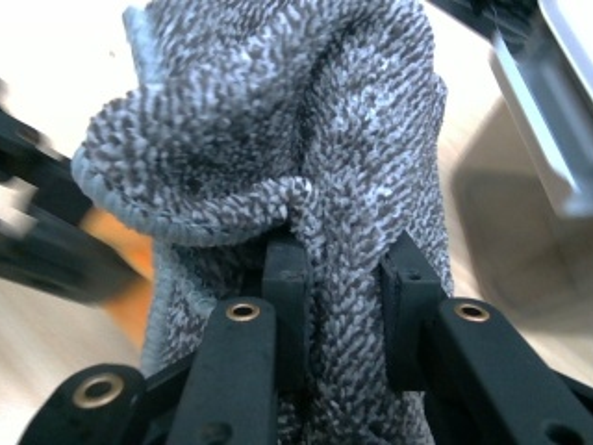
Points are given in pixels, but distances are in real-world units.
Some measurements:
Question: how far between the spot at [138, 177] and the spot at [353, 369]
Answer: 5.5 cm

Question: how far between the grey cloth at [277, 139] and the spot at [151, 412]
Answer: 5.5 cm

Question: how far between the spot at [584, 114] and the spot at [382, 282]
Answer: 13.9 cm

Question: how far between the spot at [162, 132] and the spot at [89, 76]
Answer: 23.7 cm

